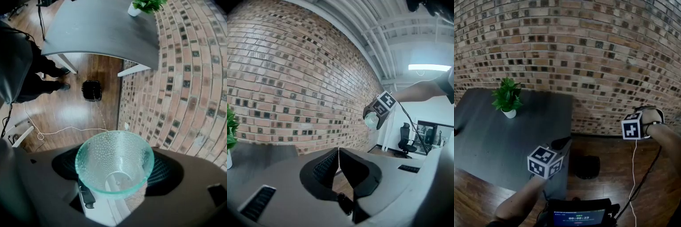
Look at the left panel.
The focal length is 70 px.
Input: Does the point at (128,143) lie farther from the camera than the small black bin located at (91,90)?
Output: No.
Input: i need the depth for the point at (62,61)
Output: The point at (62,61) sits about 0.365 m away.
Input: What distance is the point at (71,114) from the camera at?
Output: I'd say 1.081 m.
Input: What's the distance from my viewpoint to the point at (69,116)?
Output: It's roughly 1.089 m from the lens.
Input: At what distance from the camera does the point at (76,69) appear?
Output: 0.812 m.
